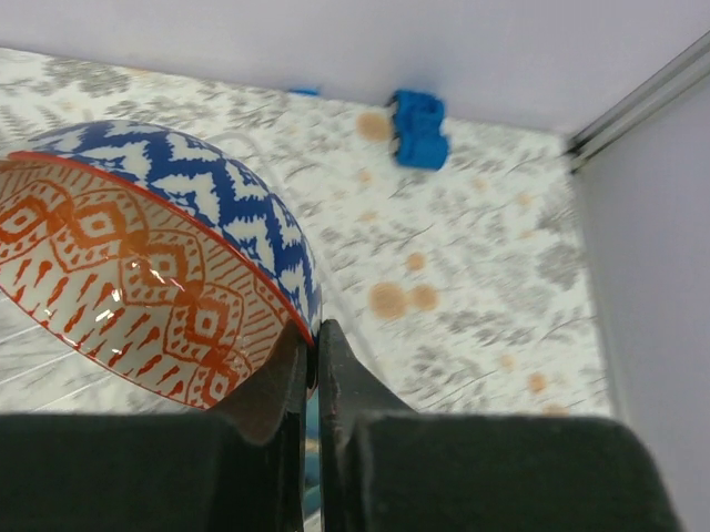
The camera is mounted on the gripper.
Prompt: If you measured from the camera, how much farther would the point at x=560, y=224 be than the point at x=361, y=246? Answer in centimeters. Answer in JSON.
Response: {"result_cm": 8.9}

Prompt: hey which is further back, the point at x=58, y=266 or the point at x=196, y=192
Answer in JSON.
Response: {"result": "point at x=58, y=266"}

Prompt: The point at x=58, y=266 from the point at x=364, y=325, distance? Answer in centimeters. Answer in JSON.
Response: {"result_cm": 33.0}

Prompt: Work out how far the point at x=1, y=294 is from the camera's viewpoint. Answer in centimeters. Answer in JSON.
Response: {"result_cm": 37.3}

